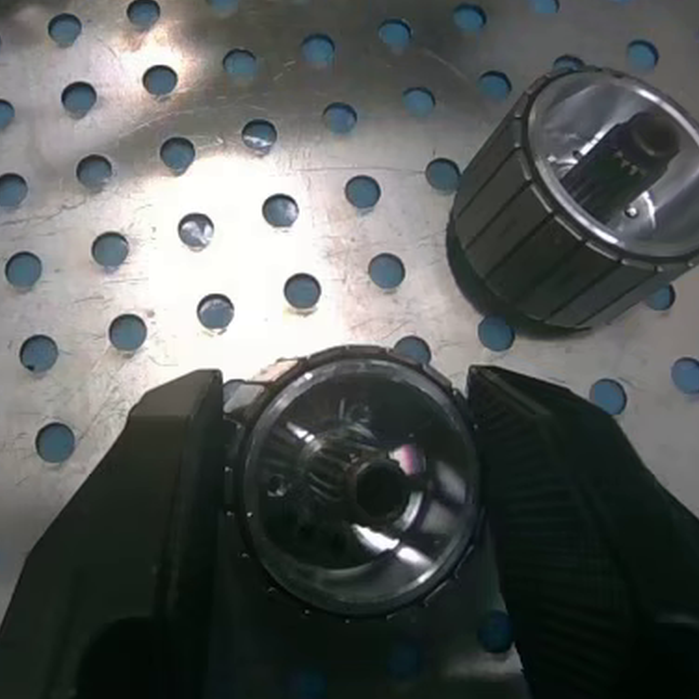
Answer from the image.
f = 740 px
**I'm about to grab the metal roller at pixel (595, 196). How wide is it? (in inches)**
1.3 in

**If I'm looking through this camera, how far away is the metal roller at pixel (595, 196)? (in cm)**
10.5 cm

